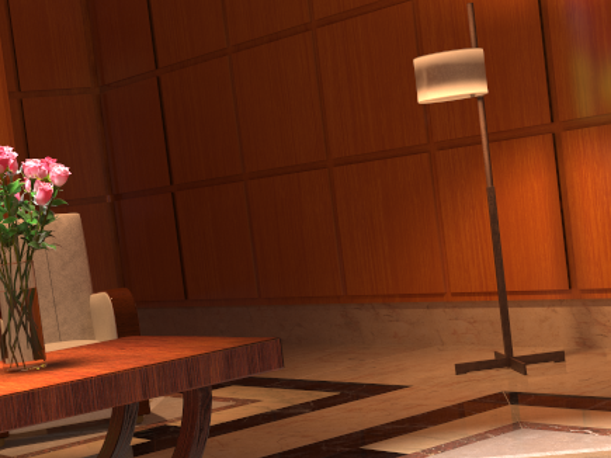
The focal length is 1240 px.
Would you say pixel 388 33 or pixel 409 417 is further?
pixel 388 33

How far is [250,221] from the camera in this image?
7.99 metres

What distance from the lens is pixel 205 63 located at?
8131mm

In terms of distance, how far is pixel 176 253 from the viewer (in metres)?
8.62

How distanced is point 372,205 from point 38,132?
2.87m

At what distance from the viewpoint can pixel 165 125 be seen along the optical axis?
8.61m

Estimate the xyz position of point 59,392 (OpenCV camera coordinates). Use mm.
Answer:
(-576, 384, 2869)

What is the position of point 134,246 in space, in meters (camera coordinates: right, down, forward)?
(-1.25, 0.13, 9.01)

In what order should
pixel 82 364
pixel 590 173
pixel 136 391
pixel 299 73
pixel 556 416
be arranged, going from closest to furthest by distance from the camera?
1. pixel 136 391
2. pixel 82 364
3. pixel 556 416
4. pixel 590 173
5. pixel 299 73

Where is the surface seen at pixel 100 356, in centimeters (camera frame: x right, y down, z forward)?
(-56, 35, 337)

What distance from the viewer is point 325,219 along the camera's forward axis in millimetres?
7429

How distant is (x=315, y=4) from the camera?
7.29 metres

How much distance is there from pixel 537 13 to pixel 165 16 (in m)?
3.06

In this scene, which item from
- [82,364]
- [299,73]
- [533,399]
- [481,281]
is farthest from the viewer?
[299,73]

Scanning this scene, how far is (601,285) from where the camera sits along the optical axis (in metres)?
6.04

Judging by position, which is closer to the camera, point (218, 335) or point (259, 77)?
point (259, 77)

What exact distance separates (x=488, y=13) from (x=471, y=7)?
24.7 inches

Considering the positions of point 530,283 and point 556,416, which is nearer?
point 556,416

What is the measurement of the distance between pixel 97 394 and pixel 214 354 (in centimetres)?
36

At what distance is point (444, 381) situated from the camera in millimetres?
5656

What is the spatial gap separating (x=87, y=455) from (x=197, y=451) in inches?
63.3

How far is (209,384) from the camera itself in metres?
3.16

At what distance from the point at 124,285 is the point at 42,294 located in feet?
11.7
